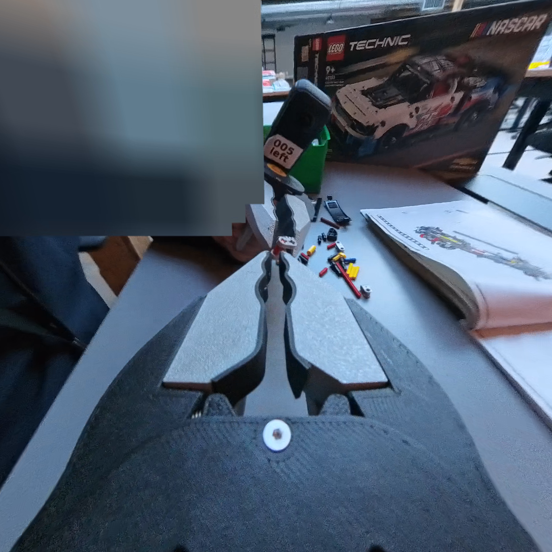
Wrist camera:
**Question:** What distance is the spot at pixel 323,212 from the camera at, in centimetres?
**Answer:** It's 42.4 cm away.

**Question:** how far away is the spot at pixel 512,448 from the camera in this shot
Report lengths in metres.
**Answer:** Around 0.149 m.

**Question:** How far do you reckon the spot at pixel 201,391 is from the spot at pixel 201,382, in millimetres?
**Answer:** It's about 2 mm.

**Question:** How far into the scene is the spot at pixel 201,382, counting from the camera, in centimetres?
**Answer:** 6.4 cm, roughly.

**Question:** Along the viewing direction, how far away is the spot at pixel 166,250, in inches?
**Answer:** Maybe 14.1 in.

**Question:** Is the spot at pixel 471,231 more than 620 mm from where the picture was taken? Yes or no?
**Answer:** no

